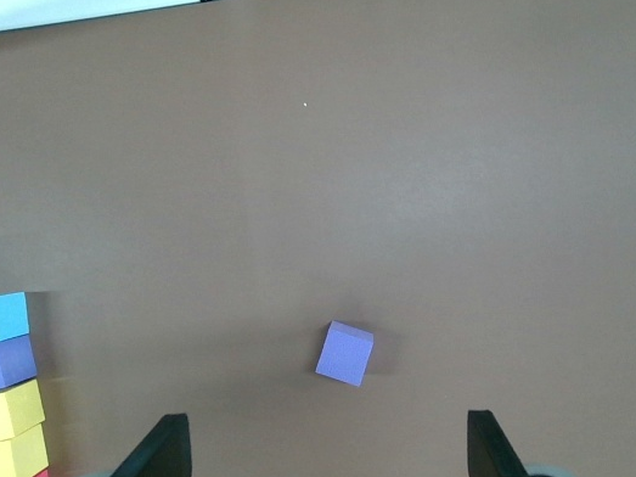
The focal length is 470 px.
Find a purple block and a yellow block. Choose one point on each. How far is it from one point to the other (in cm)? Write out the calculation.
Purple block: at (348, 347), depth ≈ 59.8 cm
Yellow block: at (5, 414), depth ≈ 60.4 cm
Offset across the image ≈ 45.3 cm
Depth offset = 60.4 - 59.8 = 0.6 cm
Straight-line distance = √(offset across the image² + depth offset²) = √(45.3² + 0.6²) = 45.3 cm
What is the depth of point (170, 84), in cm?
65.5
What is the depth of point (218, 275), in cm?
65.7
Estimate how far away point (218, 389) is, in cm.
65.9
